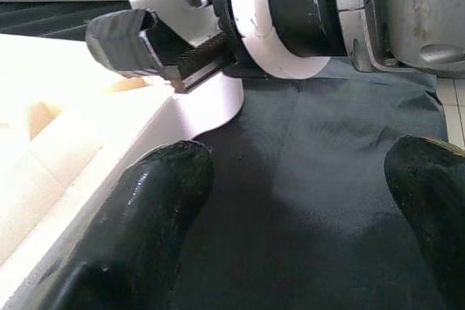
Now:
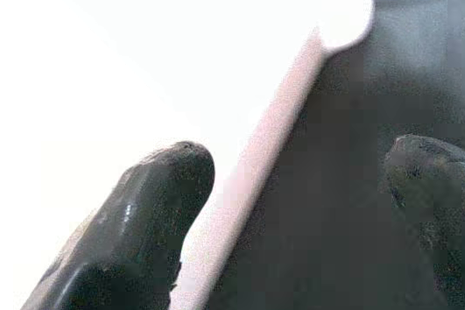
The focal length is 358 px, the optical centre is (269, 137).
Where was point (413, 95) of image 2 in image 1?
[256, 182]
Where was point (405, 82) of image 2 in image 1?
[251, 168]
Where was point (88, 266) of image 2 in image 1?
on the gripper
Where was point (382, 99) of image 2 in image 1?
[226, 186]
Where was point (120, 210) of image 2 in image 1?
on the gripper
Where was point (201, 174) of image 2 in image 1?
on the gripper
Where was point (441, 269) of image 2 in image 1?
on the gripper
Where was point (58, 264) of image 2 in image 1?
on the gripper
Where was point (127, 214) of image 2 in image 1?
on the gripper
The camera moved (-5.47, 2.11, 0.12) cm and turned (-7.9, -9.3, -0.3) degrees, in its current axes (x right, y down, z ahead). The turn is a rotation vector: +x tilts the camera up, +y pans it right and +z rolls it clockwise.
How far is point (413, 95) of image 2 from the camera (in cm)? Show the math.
Match in image 1: (256, 182)
Lens distortion: small
Without the rotation = (256, 182) rotated by (7.9, 9.3, 0.3) degrees = (314, 133)
Shift in x = 314 - 413 = -99 px
Pixels from centre = 314 - 269 = 45 px
Depth = (focal length · move right - pixels from centre · move ahead) / shift = (358 · (-5.47) - 45 · 0.12) / (-99) = (-1958.26 - 5.4) / (-99) = -1963.66 / (-99) = 19.8 cm
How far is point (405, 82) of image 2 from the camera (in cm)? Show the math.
Match in image 1: (251, 168)
Lens distortion: small
Without the rotation = (251, 168) rotated by (7.9, 9.3, 0.3) degrees = (309, 119)
Shift in x = 309 - 405 = -96 px
Pixels from centre = 309 - 269 = 40 px
Depth = (focal length · move right - pixels from centre · move ahead) / shift = (358 · (-5.47) - 40 · 0.12) / (-96) = (-1958.26 - 4.8) / (-96) = -1963.06 / (-96) = 20.4 cm
